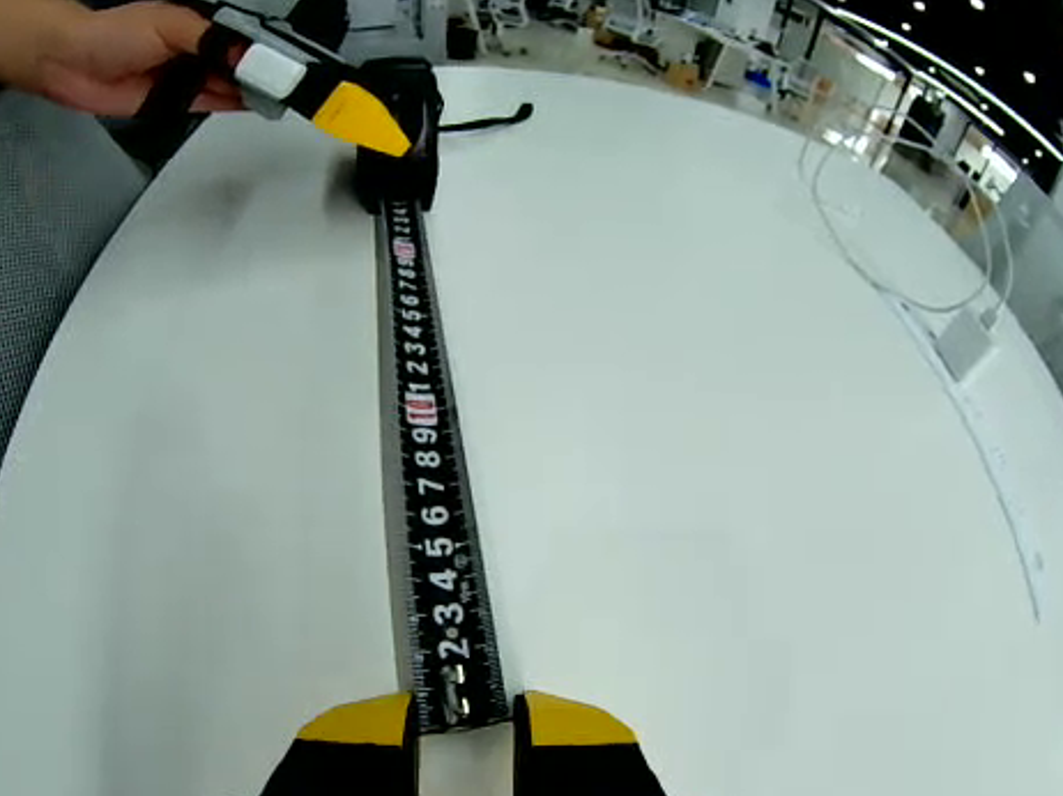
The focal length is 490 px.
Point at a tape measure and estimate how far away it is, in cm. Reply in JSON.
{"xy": [440, 580], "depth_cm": 13.4}
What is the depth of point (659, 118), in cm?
39.9
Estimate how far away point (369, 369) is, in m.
0.189
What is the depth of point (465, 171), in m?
0.284
